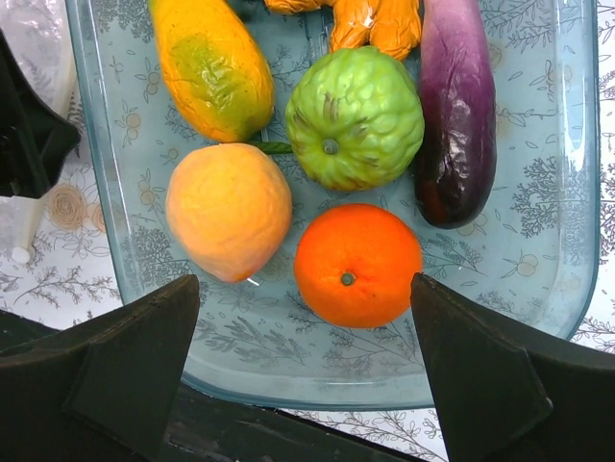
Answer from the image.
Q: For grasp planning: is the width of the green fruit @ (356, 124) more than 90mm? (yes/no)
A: no
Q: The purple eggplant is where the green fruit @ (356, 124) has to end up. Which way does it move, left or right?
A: right
